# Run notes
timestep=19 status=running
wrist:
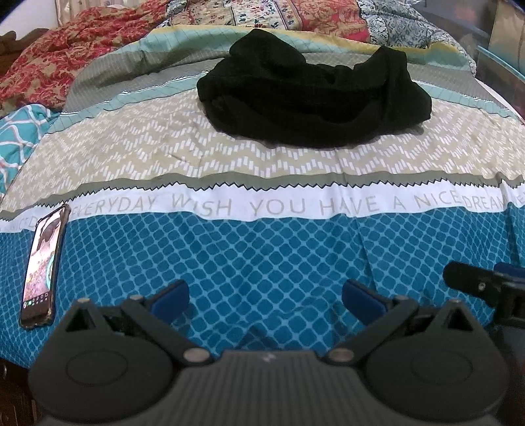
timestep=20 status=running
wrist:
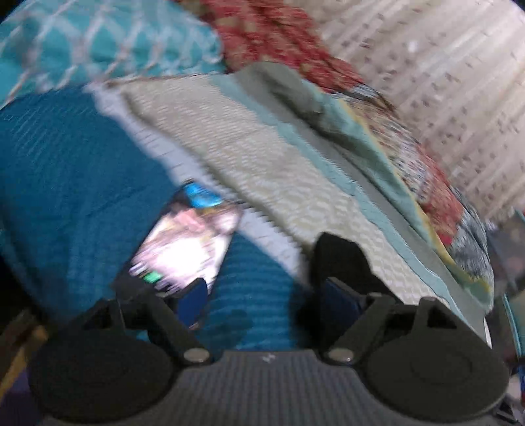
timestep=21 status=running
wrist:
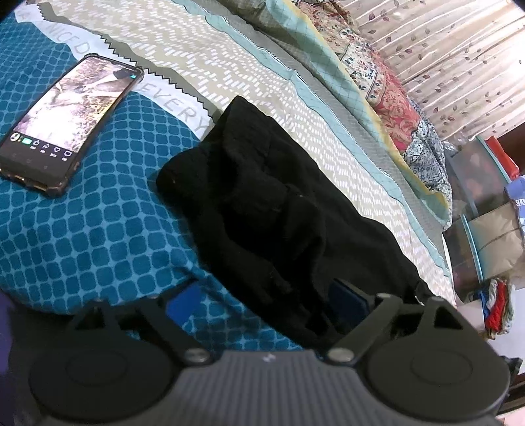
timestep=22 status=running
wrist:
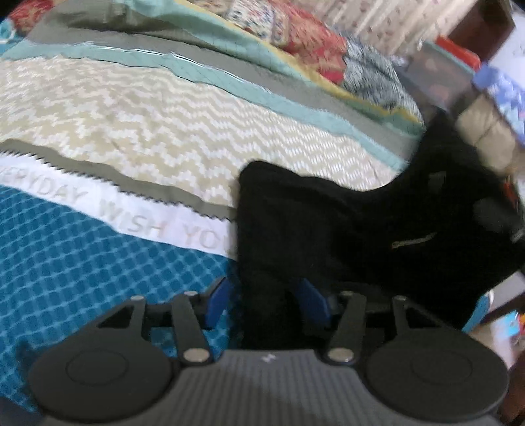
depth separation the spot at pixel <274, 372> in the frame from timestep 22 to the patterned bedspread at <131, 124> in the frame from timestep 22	18.1 centimeters.
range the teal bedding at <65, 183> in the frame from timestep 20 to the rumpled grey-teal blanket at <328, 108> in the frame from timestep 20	67.9 centimeters.
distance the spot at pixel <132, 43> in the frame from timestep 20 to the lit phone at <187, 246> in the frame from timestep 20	37.3 centimeters.
